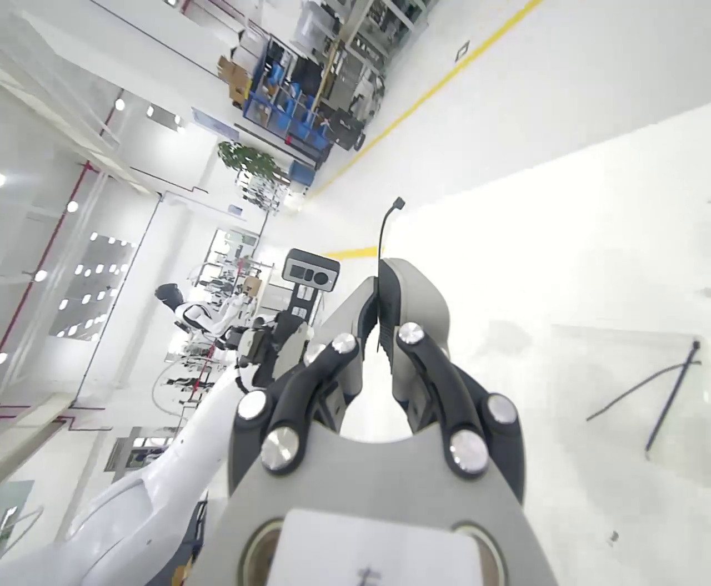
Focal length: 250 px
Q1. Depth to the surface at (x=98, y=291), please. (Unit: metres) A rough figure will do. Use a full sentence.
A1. From the viewpoint of this photo, the surface at (x=98, y=291) is 4.98 m away.

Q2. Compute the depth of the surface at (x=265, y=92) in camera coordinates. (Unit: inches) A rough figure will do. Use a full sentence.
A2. Looking through the camera, the surface at (x=265, y=92) is about 160 in away.

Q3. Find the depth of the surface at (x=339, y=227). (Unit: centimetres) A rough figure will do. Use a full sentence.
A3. The camera is separated from the surface at (x=339, y=227) by 317 cm.

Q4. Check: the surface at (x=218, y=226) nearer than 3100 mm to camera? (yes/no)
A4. no

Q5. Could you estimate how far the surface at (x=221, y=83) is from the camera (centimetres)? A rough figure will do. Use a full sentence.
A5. The surface at (x=221, y=83) is at a depth of 402 cm.

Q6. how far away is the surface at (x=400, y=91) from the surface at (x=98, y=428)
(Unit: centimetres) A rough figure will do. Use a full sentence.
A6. The distance separating the surface at (x=98, y=428) and the surface at (x=400, y=91) is roughly 777 cm.

